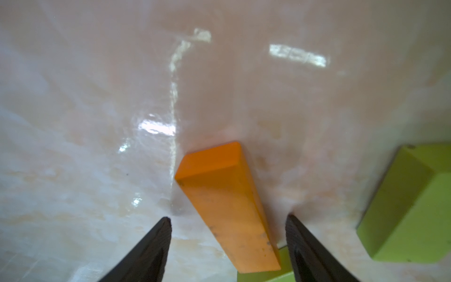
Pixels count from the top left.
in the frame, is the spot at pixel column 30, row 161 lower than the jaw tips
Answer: no
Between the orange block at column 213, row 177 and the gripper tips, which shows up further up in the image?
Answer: the orange block at column 213, row 177
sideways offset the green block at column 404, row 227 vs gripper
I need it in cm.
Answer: right: 8.0
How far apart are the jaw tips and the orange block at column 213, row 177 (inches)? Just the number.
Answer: 1.9
